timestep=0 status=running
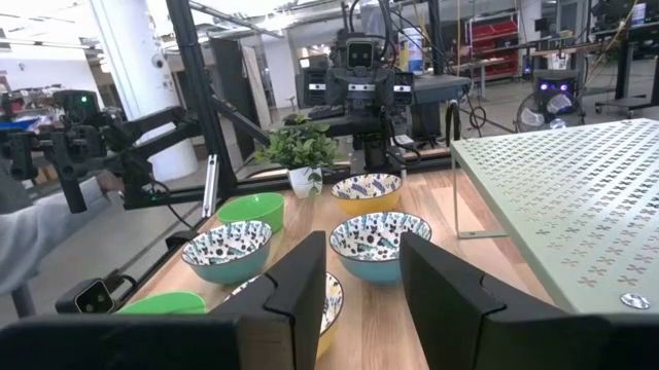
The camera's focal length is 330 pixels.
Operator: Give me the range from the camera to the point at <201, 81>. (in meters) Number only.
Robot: 0.71
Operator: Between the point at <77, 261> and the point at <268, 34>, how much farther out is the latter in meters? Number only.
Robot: 1.59
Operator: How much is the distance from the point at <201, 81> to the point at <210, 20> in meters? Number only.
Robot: 3.94
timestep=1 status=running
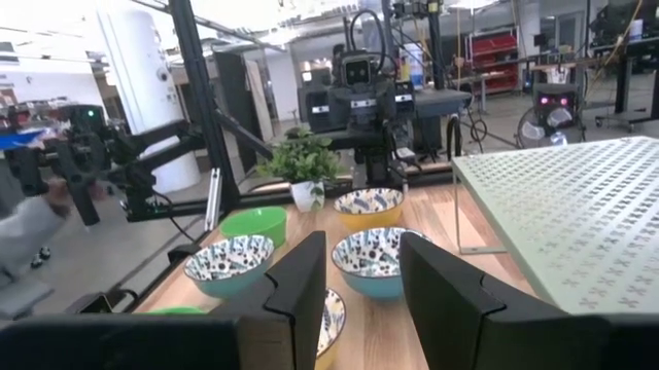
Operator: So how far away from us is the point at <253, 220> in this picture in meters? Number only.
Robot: 0.64
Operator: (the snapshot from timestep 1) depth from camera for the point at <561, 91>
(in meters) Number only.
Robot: 3.47
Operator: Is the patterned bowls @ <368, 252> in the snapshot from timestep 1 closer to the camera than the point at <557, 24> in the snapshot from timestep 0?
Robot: yes
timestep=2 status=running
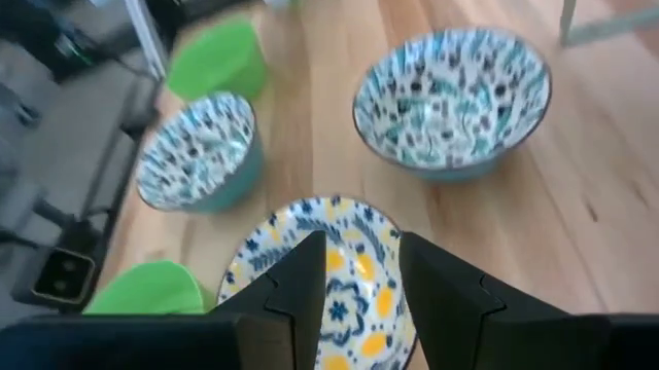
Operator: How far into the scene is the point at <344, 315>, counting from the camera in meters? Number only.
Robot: 0.22
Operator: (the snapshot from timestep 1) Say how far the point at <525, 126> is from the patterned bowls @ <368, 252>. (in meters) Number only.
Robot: 3.65
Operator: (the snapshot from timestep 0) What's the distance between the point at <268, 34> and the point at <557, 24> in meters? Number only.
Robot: 3.54
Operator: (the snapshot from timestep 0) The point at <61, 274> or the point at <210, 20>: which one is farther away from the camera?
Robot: point at <210, 20>
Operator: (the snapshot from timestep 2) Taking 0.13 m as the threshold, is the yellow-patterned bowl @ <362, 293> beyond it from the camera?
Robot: yes
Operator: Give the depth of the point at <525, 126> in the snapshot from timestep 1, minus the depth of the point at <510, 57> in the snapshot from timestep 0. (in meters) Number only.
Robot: -0.92
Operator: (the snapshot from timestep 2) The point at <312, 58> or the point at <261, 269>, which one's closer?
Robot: point at <261, 269>
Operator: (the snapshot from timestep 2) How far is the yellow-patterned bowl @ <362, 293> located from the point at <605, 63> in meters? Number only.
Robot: 0.25
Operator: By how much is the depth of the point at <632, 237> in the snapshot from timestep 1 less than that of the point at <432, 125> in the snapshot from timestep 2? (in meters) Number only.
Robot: 0.06
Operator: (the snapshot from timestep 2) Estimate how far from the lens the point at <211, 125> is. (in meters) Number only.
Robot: 0.33
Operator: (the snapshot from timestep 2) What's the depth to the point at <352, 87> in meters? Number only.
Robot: 0.33
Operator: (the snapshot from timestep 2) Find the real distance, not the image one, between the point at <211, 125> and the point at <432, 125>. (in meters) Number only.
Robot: 0.21
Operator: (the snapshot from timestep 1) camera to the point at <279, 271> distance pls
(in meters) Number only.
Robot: 0.08
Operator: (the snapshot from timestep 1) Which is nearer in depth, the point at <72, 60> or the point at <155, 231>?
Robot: point at <155, 231>
